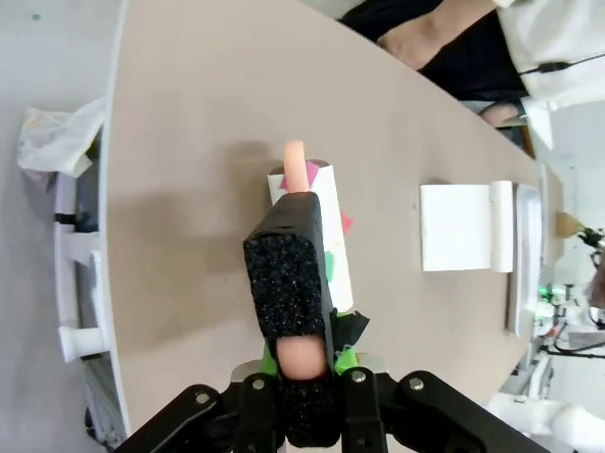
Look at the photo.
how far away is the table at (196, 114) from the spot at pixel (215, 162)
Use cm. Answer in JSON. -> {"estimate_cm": 3.3}
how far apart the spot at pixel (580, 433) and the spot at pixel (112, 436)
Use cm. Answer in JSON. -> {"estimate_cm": 129.4}
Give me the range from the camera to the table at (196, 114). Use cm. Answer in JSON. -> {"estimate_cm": 21.8}
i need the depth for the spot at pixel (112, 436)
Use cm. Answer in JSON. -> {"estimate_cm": 79.9}
